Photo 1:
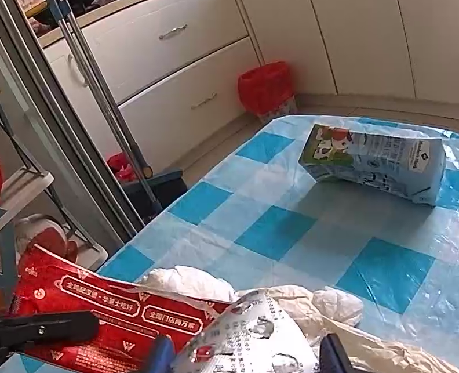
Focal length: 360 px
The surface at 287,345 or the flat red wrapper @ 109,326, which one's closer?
surface at 287,345
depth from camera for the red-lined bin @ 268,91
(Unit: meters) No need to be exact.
1.47
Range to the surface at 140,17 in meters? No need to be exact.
1.25
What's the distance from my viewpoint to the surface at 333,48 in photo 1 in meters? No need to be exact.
1.36
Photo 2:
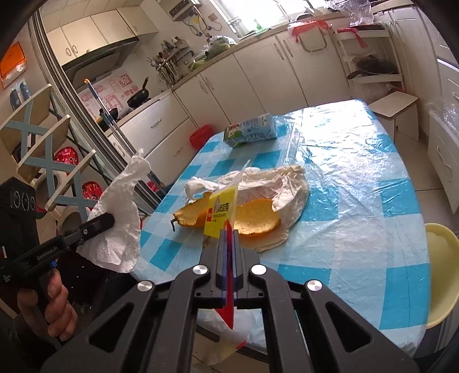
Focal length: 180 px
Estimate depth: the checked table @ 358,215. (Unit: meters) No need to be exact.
0.15
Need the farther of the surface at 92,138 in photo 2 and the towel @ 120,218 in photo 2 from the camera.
surface at 92,138 in photo 2
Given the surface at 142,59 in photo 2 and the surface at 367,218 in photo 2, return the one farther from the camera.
surface at 142,59 in photo 2
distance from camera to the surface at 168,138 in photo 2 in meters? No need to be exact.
1.47
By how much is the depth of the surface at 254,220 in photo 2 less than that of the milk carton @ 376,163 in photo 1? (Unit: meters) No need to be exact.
0.06
